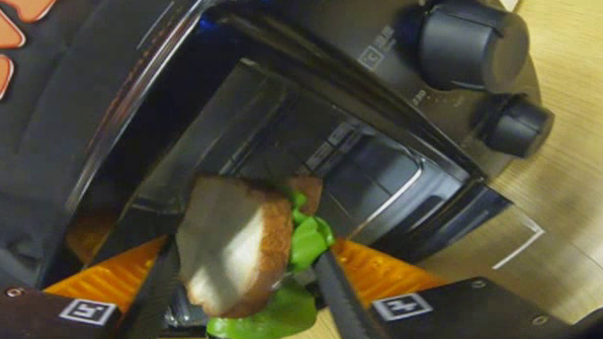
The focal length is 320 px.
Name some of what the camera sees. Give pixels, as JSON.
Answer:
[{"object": "pale wood-grain counter", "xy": [601, 55]}]

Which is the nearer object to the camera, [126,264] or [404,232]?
[126,264]

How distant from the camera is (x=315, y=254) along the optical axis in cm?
12.8

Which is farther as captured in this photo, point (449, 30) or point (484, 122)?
point (484, 122)

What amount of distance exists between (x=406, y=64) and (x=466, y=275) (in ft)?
0.554

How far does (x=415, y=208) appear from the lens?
0.195 meters

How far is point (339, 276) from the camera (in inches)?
4.28

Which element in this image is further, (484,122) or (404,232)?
(404,232)

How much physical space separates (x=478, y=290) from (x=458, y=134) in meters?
0.079

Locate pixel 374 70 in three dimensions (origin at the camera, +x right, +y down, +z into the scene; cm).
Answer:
(2.2, -3.2, 8.9)

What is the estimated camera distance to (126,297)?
0.086m

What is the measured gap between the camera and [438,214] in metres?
0.189

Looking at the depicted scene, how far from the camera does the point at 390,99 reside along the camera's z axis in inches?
4.10

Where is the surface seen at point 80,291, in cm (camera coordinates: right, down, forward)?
(-6.8, 4.9, 8.1)

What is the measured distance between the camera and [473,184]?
7.03 inches

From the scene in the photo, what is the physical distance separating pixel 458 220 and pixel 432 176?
42 mm

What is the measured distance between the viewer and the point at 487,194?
0.180 metres

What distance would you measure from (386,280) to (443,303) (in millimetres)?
25
